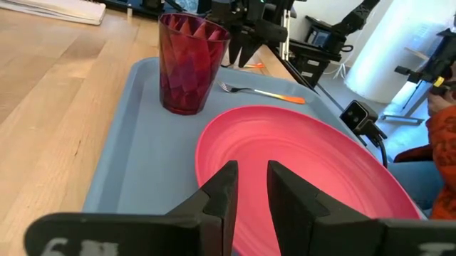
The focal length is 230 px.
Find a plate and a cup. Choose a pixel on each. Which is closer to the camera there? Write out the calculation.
Plate: at (257, 134), depth ≈ 32.8 cm
Cup: at (194, 38), depth ≈ 25.6 cm
Depths: 25.6 < 32.8
Closer: cup
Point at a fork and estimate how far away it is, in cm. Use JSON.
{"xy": [230, 89], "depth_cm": 43.1}
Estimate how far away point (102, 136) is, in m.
0.260
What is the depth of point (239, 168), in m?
0.273
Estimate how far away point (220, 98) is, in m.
0.402
